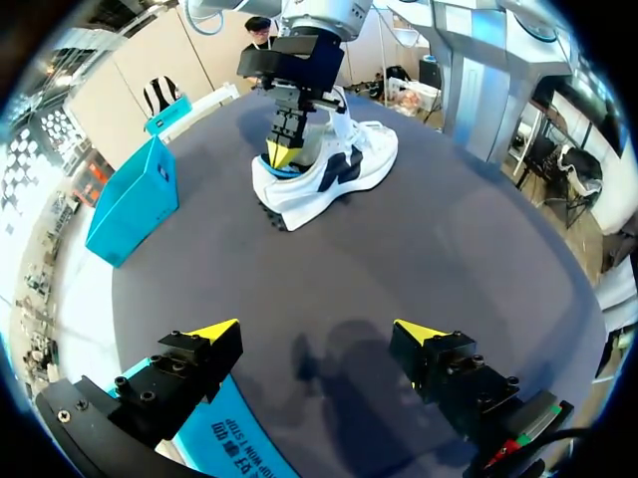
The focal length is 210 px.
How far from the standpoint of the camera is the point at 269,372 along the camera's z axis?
23.9 centimetres

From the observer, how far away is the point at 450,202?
0.311 metres

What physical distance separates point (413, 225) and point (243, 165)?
1.335 feet

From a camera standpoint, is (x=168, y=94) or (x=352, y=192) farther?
(x=168, y=94)

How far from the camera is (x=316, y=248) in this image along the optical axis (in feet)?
1.048

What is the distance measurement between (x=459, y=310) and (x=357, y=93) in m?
2.822

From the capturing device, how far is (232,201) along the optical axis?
0.414 metres

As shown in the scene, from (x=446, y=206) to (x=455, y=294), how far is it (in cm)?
15.2

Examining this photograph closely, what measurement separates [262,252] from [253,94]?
0.921m

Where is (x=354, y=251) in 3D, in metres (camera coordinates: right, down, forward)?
(0.053, 0.012, 0.305)

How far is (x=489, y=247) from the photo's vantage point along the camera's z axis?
25.7cm

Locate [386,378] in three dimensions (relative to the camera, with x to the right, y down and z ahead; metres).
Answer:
(0.084, 0.166, 0.210)

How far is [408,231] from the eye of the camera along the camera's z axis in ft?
0.992

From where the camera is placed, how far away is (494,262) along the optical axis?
24.4 centimetres

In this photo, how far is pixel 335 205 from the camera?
0.352 m

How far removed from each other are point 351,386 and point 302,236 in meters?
0.232

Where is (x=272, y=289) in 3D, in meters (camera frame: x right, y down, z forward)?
(-0.066, 0.067, 0.300)

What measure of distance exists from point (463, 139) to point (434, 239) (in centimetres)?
60.5

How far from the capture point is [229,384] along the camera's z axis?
0.731ft

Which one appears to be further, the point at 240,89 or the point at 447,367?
the point at 240,89

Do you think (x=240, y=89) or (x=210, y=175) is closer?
(x=210, y=175)

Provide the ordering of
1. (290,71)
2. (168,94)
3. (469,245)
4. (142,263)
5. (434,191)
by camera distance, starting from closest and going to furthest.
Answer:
(290,71), (469,245), (434,191), (142,263), (168,94)

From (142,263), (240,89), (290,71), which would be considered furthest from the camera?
(240,89)
